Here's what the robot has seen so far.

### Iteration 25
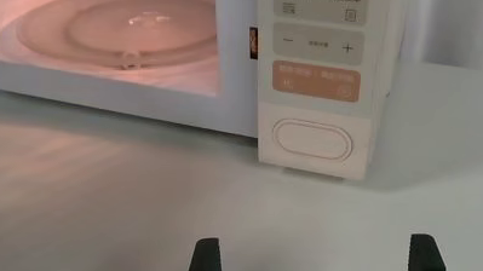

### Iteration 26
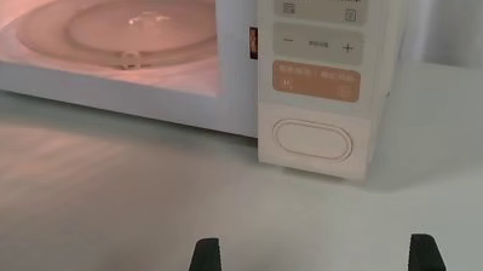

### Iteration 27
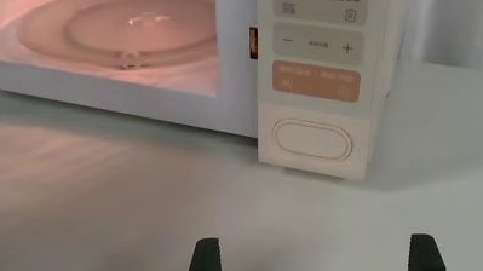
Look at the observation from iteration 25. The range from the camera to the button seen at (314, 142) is 34.0 centimeters.

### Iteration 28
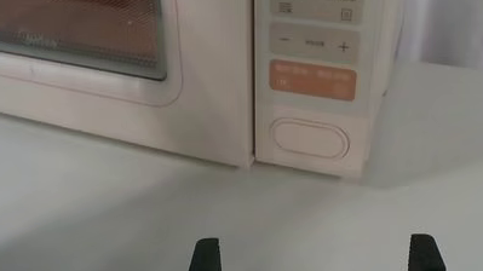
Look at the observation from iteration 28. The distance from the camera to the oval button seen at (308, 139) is 34.2 centimeters.
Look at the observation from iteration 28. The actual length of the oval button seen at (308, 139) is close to 5.6 centimeters.
